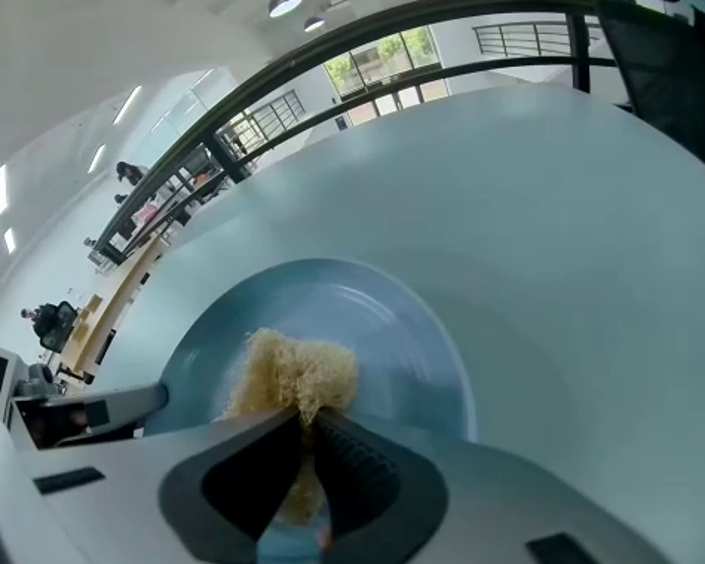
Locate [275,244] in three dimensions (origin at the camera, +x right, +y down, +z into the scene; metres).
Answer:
(-0.103, -0.052, 0.284)

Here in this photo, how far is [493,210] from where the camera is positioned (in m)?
0.19

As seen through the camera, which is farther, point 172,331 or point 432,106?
point 432,106

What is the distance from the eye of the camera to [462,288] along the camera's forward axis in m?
0.15

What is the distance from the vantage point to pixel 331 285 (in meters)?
0.17

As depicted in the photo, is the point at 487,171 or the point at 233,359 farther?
the point at 487,171

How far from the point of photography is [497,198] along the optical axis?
0.19m

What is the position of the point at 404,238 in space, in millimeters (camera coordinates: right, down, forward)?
(48, -40, 203)

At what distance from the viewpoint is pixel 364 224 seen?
237mm

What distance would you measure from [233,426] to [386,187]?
0.932 feet

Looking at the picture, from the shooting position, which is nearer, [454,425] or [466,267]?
[454,425]

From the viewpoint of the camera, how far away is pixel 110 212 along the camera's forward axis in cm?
326.9

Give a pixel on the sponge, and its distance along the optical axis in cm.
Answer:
(293, 370), 10.2 cm

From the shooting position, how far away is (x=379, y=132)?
437 millimetres

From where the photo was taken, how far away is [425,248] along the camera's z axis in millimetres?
186

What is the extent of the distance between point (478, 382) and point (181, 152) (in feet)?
3.88

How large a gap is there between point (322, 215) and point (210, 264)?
8.64 inches

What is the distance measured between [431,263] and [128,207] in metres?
1.63
